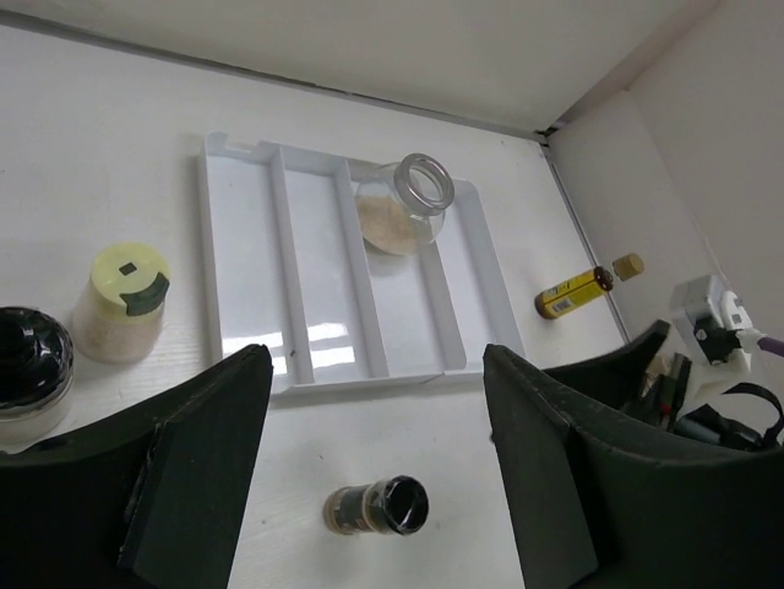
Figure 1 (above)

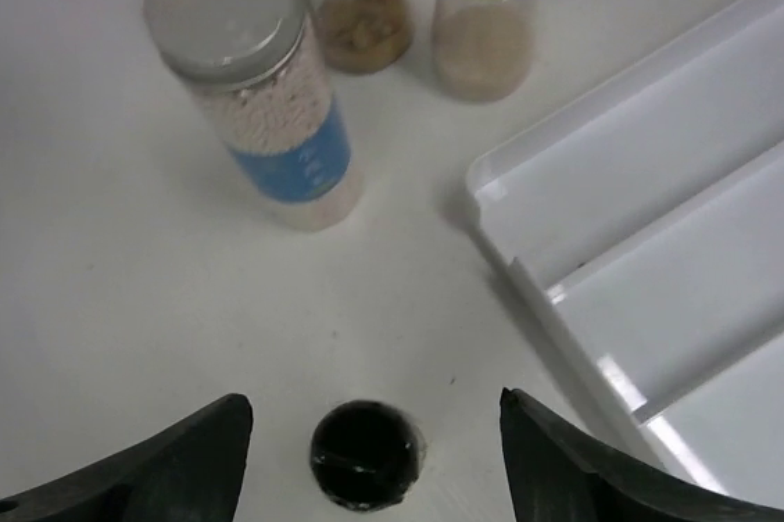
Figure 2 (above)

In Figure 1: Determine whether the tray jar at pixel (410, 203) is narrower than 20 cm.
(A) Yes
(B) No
A
